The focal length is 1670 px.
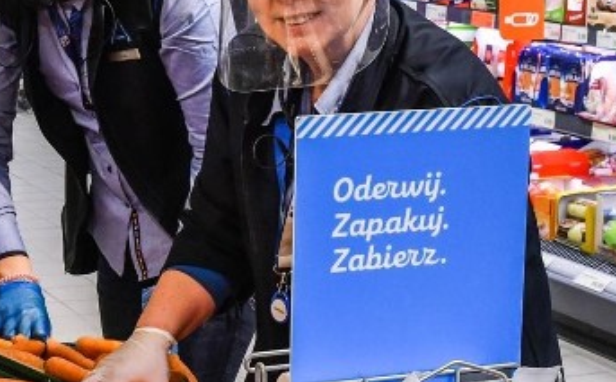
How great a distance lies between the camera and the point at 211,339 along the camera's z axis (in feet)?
10.5

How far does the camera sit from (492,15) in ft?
22.2

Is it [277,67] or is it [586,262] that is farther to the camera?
[586,262]

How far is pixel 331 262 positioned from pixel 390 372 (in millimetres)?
139

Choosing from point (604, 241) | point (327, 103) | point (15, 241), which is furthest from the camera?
point (604, 241)

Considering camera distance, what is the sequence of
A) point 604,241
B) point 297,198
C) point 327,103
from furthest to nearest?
point 604,241 > point 327,103 > point 297,198

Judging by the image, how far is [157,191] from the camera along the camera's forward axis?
10.5ft

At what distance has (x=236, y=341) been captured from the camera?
325cm

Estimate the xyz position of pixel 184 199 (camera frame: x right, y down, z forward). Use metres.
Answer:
(-0.24, 0.02, 3.24)

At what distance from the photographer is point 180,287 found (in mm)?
2515

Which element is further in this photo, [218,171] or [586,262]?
[586,262]

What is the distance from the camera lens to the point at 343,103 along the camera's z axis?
7.23ft

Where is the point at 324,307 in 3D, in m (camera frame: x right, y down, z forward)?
(0.02, 0.11, 1.61)

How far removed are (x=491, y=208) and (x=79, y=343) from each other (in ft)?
3.93

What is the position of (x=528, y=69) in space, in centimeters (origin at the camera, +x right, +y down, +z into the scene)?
(86, -48, 659)

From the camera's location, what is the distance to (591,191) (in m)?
6.16

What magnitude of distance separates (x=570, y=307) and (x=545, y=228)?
1.51ft

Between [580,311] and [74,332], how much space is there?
5.75 feet

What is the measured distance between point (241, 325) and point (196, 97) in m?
0.47

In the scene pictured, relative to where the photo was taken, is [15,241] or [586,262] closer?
[15,241]

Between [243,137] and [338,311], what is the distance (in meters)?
0.73

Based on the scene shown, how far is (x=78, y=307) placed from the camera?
6116mm

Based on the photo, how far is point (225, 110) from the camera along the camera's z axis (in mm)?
2464
